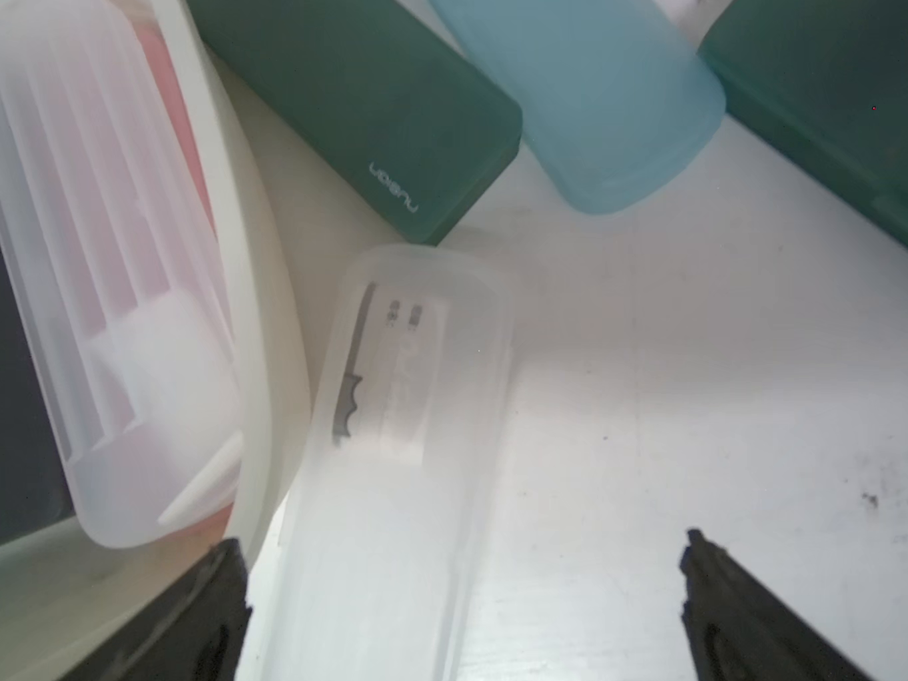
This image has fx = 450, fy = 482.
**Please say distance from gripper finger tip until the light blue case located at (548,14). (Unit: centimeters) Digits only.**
20.2

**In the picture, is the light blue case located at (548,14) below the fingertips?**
no

